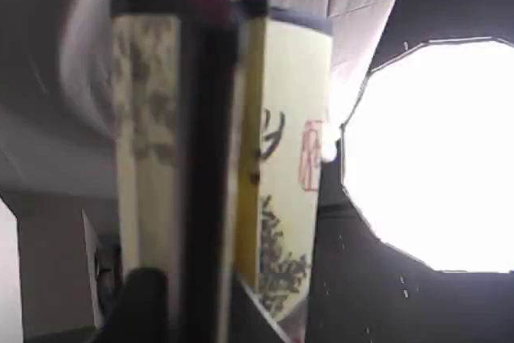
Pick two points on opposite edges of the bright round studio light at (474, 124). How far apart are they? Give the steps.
Real size ≈ 82.1 cm
Endpoints: (474, 40), (474, 271)
Size in pixels = 271 − 40 = 231 px
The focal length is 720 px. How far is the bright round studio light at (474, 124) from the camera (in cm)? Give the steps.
Distance from the camera = focal length × real size / size in pixels = 720 × 82.1 / 231 = 255.9 cm
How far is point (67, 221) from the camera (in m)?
2.275
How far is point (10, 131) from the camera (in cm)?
191.6
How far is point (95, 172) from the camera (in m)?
2.209
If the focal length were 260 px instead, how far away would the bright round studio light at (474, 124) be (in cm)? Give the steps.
Distance from the camera = focal length × real size / size in pixels = 260 × 82.1 / 231 = 92.4 cm
